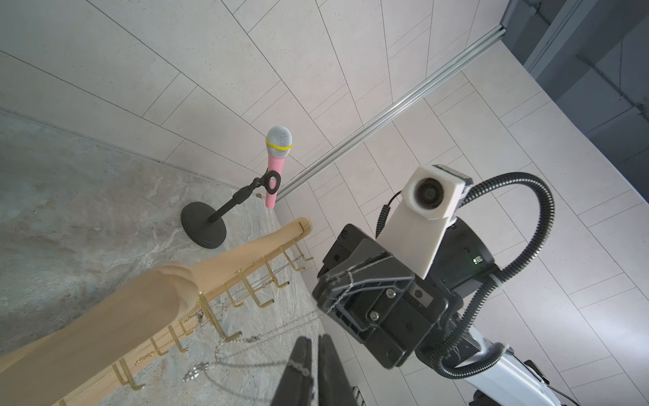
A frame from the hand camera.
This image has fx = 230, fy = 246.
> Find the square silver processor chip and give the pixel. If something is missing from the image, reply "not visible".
not visible
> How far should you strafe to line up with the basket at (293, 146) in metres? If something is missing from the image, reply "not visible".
not visible
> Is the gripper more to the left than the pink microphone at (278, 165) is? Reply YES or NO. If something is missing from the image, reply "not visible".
NO.
